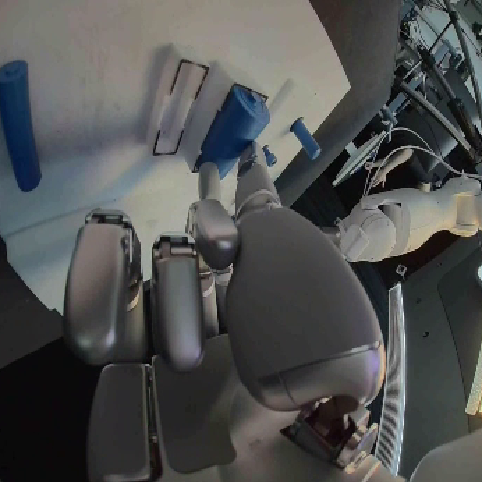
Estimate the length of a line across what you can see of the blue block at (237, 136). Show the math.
Real span ~ 2.9 cm
Endpoints: (213, 122), (251, 144)
Span in pixels = sqrt((251 - 213)**2 + (144 - 122)**2) = 44 px
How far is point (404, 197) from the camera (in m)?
0.31
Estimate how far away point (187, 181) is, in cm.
18.0
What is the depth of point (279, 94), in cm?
16.1
